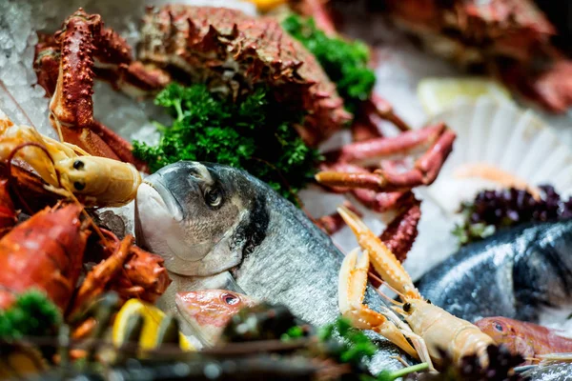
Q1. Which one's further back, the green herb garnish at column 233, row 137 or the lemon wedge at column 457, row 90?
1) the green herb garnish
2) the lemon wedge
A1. 2

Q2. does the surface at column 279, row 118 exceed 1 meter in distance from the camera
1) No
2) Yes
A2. 1

